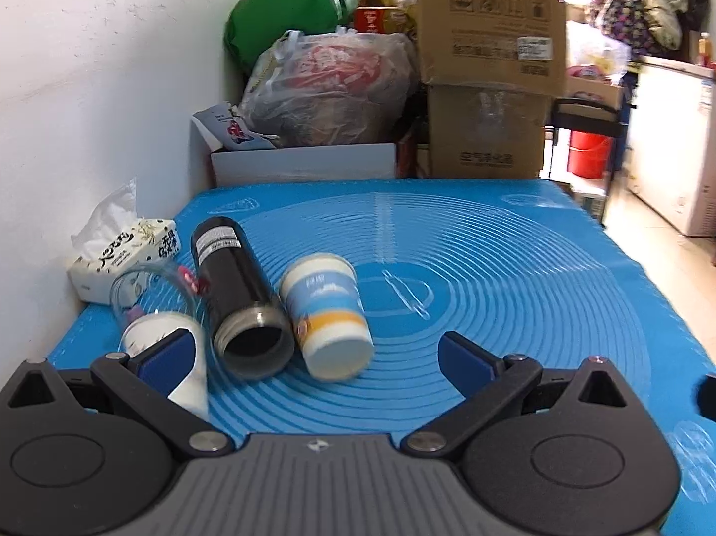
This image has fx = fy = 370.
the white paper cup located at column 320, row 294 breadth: 2 inches.
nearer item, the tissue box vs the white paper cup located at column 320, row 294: The white paper cup.
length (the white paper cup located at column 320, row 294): 4 inches.
